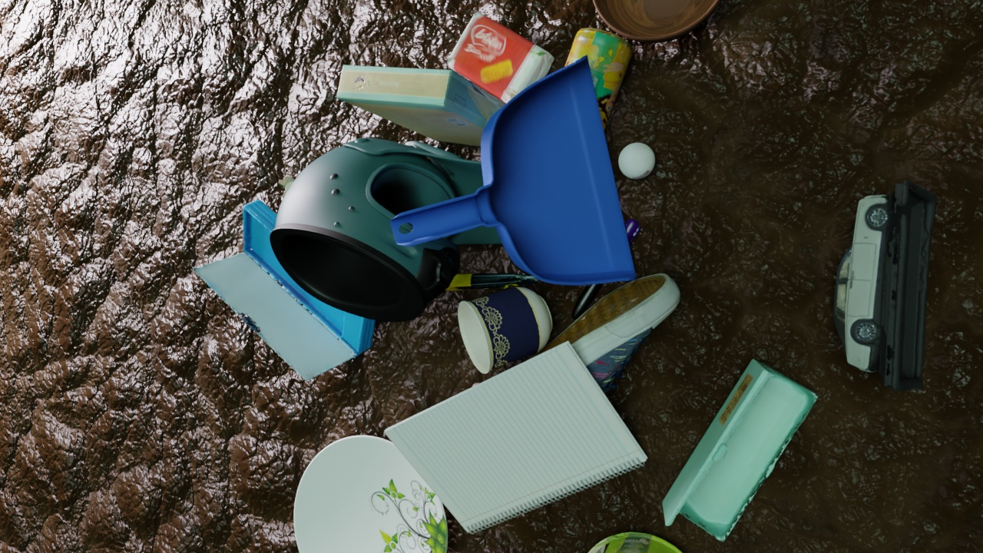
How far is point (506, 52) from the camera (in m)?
0.843
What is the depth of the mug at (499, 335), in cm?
82.3
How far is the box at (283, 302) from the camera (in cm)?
91.8
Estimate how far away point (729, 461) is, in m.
0.673
